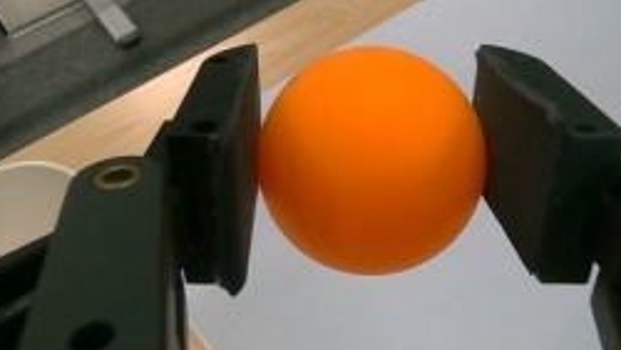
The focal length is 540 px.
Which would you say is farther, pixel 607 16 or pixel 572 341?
pixel 607 16

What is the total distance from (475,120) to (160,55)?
154.4cm

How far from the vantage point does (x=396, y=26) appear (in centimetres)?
46.4

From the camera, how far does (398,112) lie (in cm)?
9.7

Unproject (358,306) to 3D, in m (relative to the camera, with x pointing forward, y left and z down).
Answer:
(0.320, -0.029, 0.076)

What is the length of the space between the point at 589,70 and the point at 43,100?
56.27 inches

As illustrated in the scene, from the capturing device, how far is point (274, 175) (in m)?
0.10

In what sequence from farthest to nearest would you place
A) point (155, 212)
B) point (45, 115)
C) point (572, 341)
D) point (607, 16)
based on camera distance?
point (45, 115) → point (607, 16) → point (572, 341) → point (155, 212)

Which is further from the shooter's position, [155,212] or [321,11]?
[321,11]

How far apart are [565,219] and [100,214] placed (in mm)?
68

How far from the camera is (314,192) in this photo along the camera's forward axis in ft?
0.33

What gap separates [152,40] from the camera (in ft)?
5.18

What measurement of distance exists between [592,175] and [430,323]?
0.802 feet

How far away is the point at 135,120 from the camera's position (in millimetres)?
460

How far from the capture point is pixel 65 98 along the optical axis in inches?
57.94

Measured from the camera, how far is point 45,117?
1.44 m

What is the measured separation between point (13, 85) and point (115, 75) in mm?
291

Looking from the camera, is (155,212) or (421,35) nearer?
(155,212)

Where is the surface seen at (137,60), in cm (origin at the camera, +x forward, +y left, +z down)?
(153.6, 49.1, -32.7)

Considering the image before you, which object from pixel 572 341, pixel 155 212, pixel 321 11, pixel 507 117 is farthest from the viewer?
pixel 321 11

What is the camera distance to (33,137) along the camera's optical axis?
1.40 metres

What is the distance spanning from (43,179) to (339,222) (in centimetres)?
16.2

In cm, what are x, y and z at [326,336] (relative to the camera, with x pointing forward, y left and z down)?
(31.2, -0.9, 9.1)
